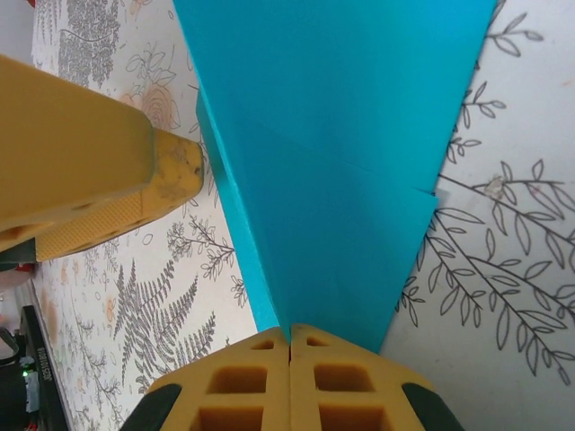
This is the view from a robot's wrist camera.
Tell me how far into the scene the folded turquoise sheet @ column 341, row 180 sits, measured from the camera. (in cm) 8.5 cm
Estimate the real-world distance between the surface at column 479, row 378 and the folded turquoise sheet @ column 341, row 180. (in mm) 51 mm
